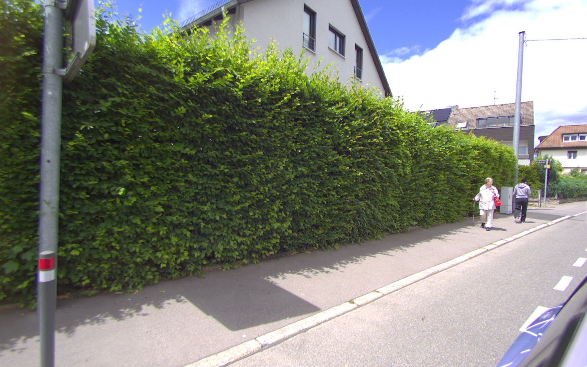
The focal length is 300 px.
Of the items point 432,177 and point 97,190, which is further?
point 432,177

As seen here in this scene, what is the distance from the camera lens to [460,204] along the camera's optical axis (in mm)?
11135

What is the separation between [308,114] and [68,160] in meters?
3.75

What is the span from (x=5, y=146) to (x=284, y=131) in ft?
11.0

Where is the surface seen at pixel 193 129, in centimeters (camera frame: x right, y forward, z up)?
(-133, 418, 67)

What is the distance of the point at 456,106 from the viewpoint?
36931 millimetres

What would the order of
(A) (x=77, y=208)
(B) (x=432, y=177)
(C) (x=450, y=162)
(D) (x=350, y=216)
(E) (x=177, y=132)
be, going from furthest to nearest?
(C) (x=450, y=162) → (B) (x=432, y=177) → (D) (x=350, y=216) → (E) (x=177, y=132) → (A) (x=77, y=208)

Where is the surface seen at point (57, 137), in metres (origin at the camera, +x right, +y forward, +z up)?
(-2.64, 3.46, 0.47)

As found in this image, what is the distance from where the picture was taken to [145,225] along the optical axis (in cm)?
384

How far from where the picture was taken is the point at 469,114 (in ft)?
117

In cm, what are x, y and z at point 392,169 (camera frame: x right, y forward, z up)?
(243, 721, 24)

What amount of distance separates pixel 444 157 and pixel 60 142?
29.1ft

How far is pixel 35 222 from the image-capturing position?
3137 millimetres

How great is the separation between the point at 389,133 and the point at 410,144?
809 millimetres

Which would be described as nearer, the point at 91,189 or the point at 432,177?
the point at 91,189

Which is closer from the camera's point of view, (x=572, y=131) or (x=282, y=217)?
(x=282, y=217)

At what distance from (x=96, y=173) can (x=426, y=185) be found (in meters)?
8.30

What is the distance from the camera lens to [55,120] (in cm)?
306

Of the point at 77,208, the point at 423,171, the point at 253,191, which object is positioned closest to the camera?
the point at 77,208

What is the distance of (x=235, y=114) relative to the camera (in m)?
4.43

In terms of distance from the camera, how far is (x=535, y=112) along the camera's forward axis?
3119 centimetres

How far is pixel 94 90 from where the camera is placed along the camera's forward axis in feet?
11.9

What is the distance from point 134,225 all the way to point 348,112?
14.2ft
